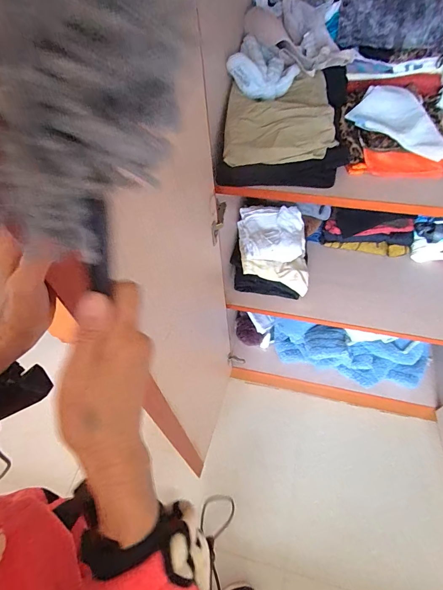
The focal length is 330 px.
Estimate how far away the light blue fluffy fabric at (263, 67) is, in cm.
69.8
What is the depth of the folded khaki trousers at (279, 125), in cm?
67.5
